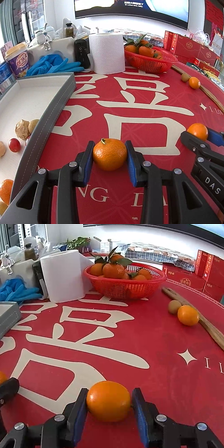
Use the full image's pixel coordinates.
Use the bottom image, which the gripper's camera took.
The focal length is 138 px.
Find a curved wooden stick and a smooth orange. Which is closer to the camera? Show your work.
Curved wooden stick: at (220, 337), depth ≈ 17.1 cm
Smooth orange: at (108, 400), depth ≈ 9.5 cm
Comparison: 9.5 < 17.1
Closer to the camera: smooth orange
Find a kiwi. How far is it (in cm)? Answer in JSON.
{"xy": [174, 306], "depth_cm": 20.5}
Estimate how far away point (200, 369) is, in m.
0.146
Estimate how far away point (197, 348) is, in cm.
16.8
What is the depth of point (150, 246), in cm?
116.0
